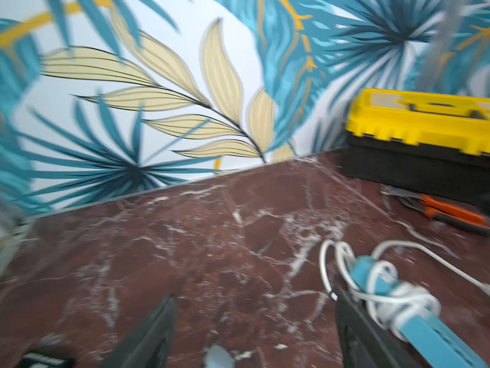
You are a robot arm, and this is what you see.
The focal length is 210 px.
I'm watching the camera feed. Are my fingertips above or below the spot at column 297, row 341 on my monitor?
In the image, the fingertips are above the spot at column 297, row 341.
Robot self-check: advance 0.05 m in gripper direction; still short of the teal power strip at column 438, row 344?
Yes.
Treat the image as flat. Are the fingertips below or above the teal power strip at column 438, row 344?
The fingertips appear above the teal power strip at column 438, row 344 in the image.
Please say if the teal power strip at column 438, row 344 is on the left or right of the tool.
Right, no doubt.
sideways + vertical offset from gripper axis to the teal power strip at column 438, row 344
Shift 0.205 m to the right and 0.166 m down.
